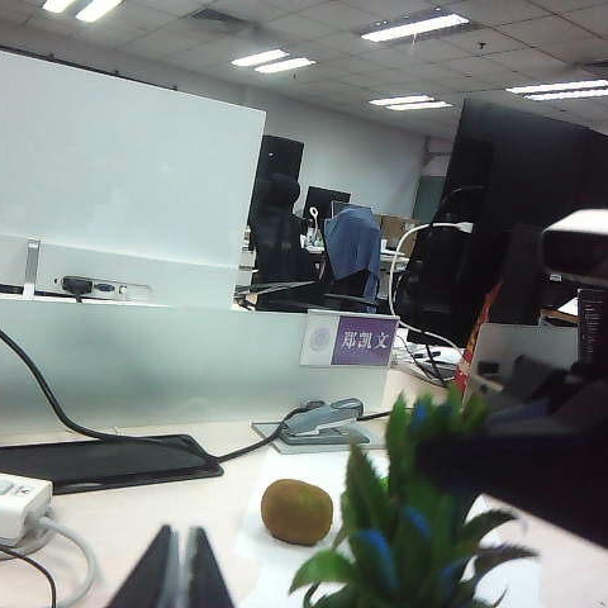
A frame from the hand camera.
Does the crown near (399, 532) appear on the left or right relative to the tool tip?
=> right
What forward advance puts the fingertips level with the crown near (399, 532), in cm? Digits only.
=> 9.2
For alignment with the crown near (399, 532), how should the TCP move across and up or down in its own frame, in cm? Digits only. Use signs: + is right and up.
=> (7.2, -11.0)
